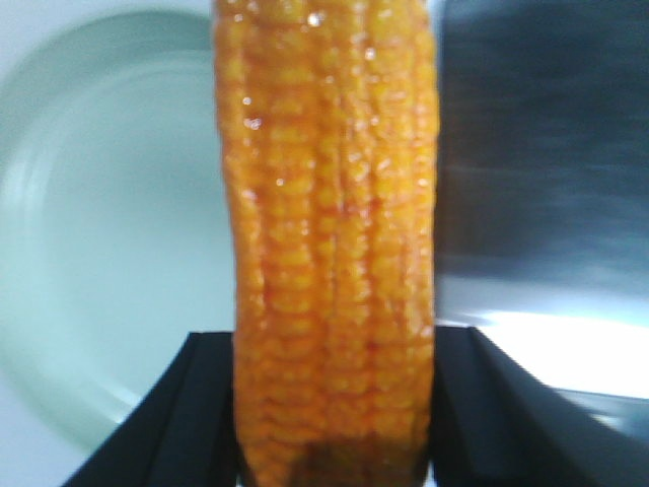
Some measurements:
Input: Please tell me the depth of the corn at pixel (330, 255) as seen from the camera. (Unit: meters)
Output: 0.084 metres.
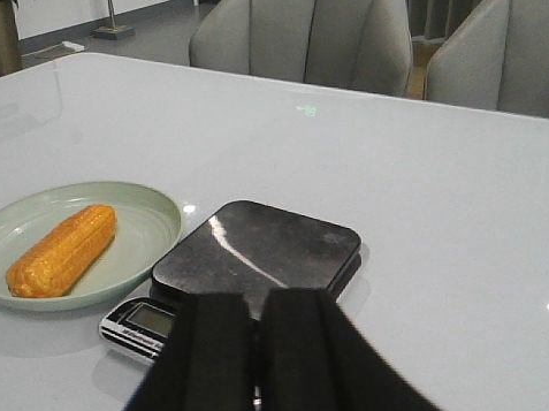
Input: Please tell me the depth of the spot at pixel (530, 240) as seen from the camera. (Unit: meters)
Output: 0.557 metres.
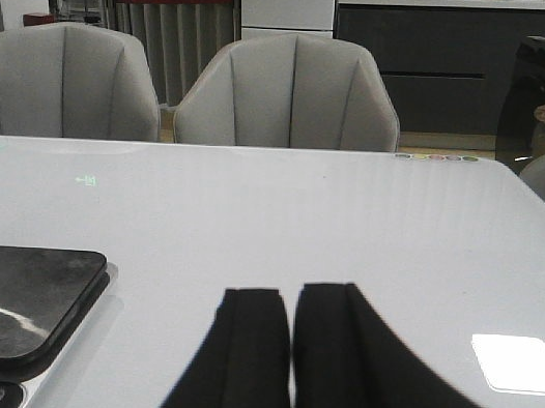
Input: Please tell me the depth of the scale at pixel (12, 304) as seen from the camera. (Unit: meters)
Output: 0.393 metres.
